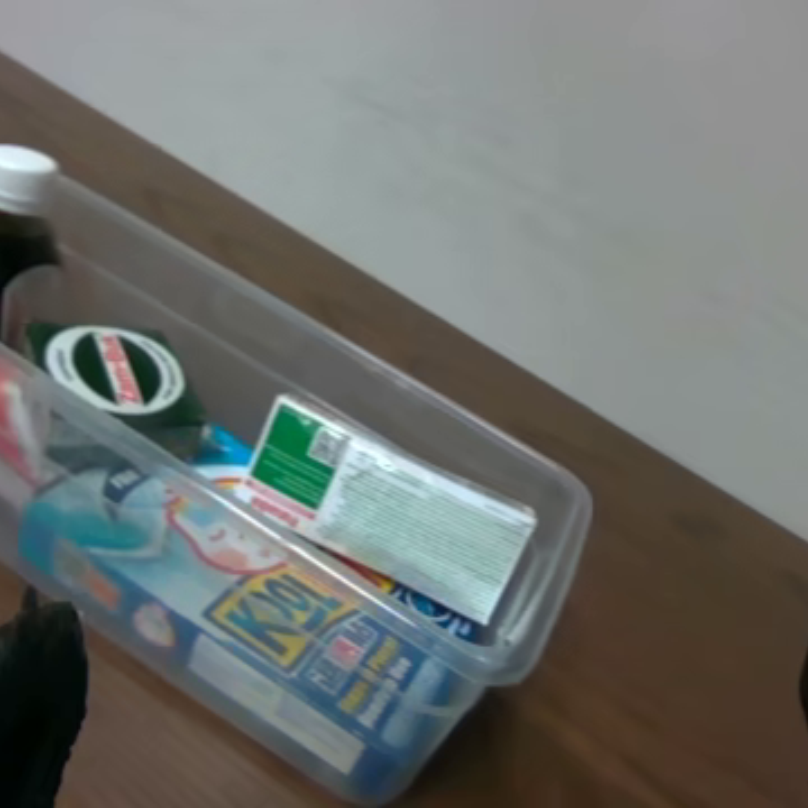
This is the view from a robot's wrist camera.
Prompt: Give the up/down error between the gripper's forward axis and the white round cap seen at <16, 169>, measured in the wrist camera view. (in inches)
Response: 1.3 inches up

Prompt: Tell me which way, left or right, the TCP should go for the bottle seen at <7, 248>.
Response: left

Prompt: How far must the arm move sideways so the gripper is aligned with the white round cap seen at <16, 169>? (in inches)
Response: 7.1 inches left

